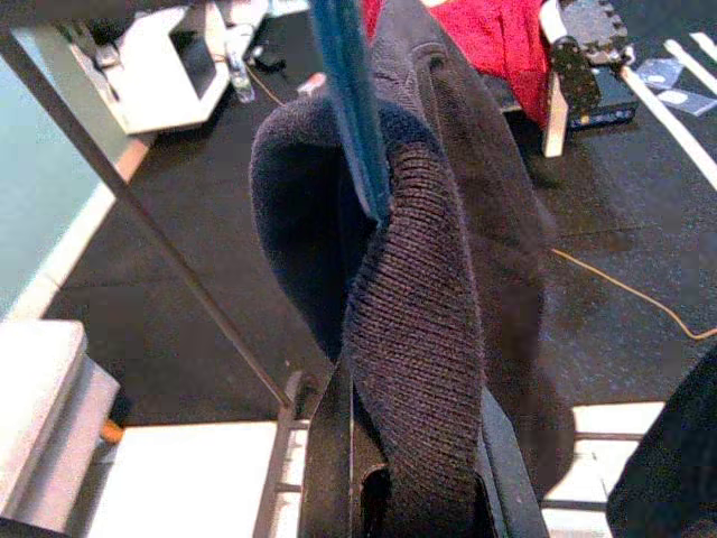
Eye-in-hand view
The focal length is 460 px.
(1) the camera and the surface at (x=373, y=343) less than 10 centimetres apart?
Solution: Yes.
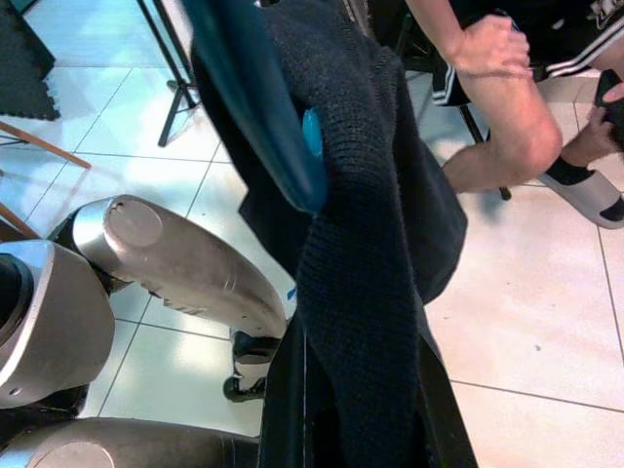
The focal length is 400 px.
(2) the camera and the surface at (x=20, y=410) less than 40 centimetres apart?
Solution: Yes.
